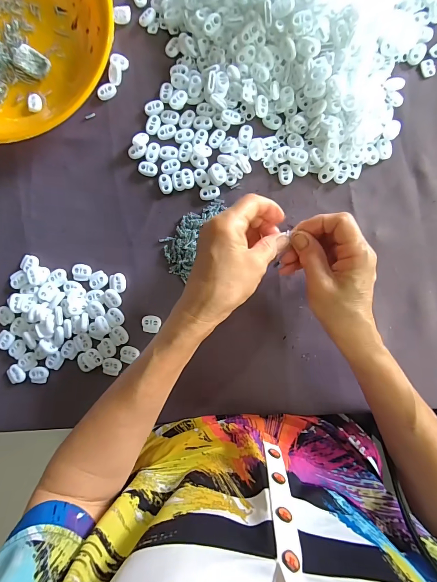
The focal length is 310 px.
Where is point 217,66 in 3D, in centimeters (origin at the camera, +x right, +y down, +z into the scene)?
(-0.2, -24.7, 33.6)

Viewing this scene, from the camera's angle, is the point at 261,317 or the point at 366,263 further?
the point at 261,317

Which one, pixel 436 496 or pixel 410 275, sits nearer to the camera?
pixel 436 496

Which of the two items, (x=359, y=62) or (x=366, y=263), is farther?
(x=359, y=62)

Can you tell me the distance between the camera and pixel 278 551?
186 mm

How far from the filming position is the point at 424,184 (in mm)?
332

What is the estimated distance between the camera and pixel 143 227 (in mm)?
356

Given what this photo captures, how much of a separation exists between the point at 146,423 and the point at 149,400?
0.076 ft

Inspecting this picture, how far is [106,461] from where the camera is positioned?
0.259 metres

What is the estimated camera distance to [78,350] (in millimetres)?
353

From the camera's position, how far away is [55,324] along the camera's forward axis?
1.143ft

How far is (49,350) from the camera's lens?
349 mm

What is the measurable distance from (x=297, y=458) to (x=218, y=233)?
21.9cm

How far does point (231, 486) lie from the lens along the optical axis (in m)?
0.251

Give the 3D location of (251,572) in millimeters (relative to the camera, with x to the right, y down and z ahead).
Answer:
(19, 163, 176)

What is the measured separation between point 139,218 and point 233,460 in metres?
0.275

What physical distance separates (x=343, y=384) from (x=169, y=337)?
0.202 metres

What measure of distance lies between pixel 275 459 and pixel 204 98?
0.382m

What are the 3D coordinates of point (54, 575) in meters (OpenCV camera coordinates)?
(-0.103, 0.180, 0.193)

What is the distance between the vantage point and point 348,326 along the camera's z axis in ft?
0.852

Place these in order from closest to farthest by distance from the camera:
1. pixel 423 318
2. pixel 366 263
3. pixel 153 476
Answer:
pixel 366 263 < pixel 153 476 < pixel 423 318

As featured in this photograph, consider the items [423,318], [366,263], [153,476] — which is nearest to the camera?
[366,263]

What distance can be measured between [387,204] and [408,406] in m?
0.208
